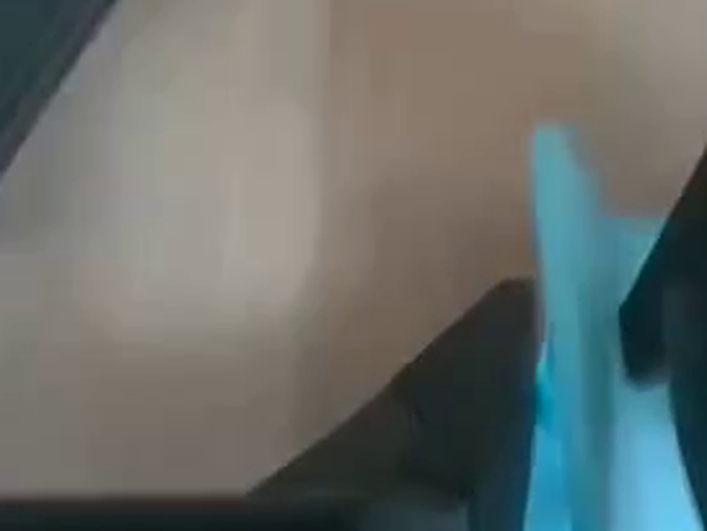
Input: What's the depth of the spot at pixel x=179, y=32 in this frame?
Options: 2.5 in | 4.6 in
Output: 4.6 in
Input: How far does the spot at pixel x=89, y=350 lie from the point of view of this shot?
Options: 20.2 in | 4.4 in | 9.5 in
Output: 4.4 in
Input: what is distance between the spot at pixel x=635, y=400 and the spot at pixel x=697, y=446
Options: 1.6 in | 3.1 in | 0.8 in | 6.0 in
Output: 1.6 in
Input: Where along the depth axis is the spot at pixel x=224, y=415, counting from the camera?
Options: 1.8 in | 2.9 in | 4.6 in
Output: 4.6 in
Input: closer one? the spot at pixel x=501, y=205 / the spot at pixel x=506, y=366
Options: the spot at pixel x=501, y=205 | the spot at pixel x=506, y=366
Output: the spot at pixel x=506, y=366
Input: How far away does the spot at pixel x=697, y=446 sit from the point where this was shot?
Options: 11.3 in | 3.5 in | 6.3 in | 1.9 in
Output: 3.5 in
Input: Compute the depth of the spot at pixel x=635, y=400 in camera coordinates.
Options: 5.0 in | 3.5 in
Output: 5.0 in
